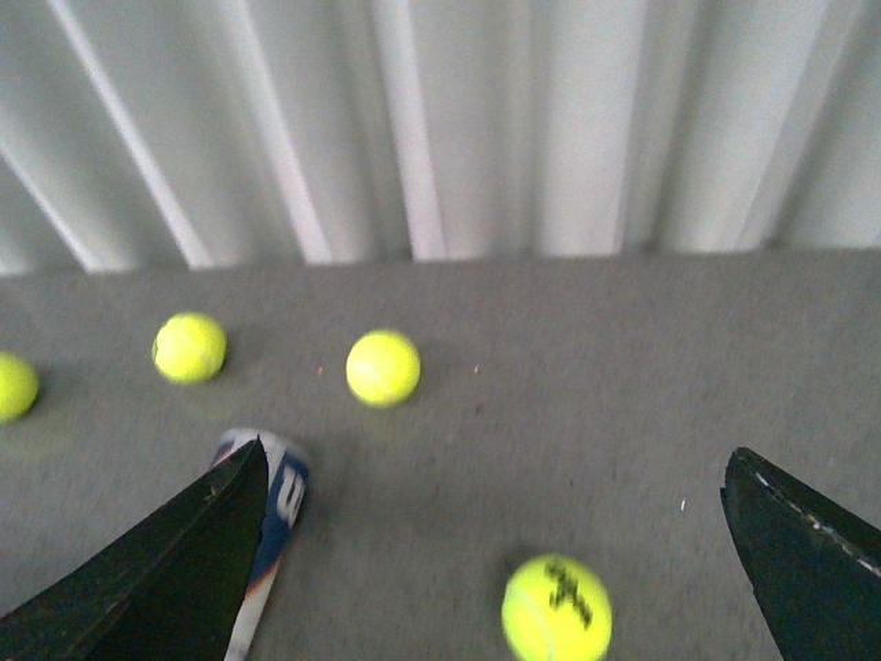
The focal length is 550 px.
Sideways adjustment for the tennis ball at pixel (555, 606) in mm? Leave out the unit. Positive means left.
-59
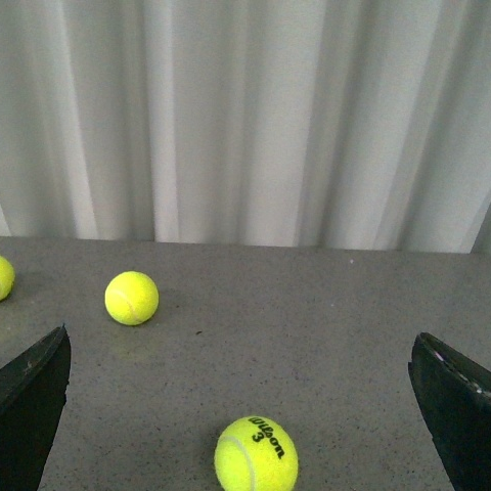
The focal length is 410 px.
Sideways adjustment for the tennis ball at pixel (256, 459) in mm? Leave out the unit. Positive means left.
-34
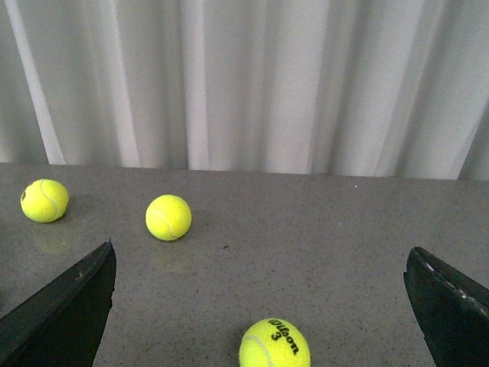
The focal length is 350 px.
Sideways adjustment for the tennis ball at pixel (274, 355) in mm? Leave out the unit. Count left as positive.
-34
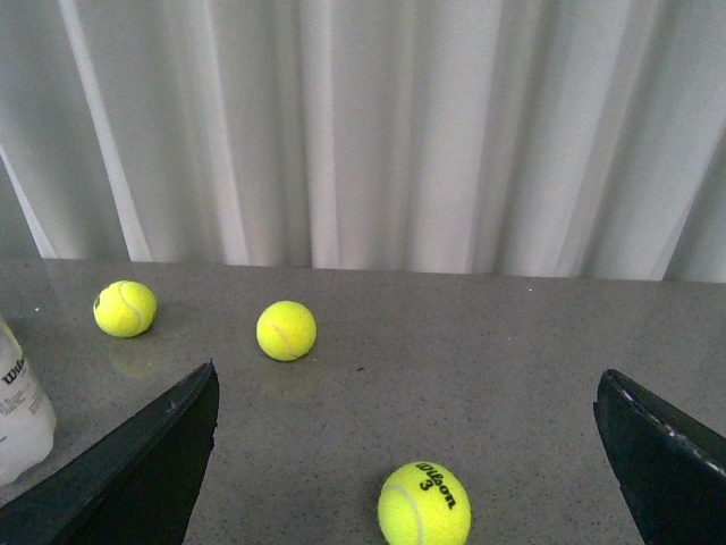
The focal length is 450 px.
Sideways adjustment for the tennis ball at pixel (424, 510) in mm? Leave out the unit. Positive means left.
-34
